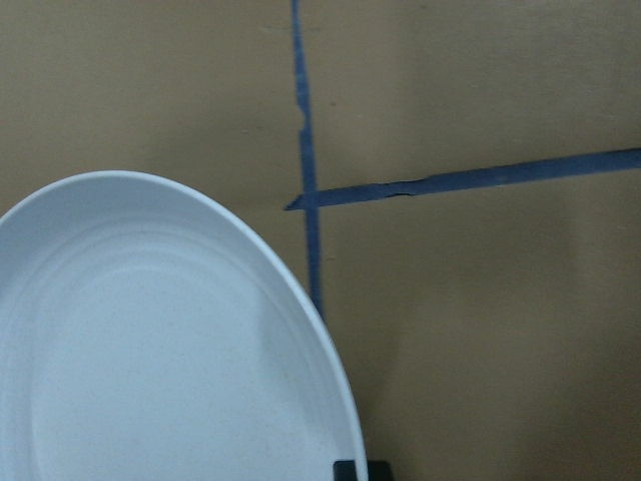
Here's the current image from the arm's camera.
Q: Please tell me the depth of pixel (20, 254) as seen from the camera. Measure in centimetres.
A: 20.5 cm
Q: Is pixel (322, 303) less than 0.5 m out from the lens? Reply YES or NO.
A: YES
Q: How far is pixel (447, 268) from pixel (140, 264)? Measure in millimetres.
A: 158 mm
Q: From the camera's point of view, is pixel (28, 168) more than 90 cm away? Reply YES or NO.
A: NO
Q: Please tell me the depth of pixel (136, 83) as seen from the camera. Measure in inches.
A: 14.2 in
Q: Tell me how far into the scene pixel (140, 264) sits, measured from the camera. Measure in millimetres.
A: 199 mm
